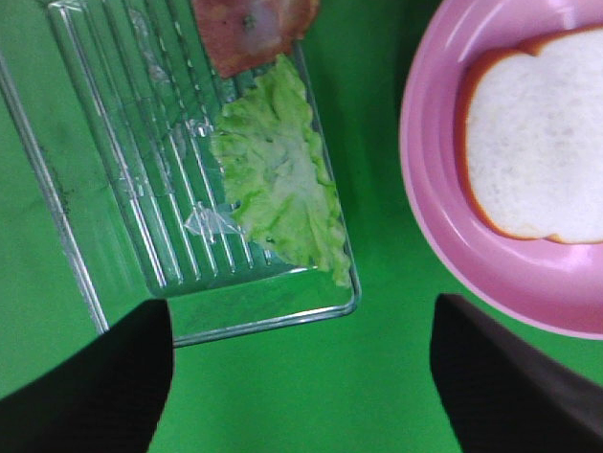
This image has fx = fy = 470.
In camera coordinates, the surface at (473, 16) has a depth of 217 millimetres.
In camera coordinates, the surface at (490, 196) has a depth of 234 millimetres.
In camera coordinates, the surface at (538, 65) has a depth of 214 millimetres.
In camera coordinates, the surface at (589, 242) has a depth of 237 millimetres.
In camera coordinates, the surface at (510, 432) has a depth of 84 millimetres.
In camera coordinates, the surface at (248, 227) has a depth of 268 millimetres.
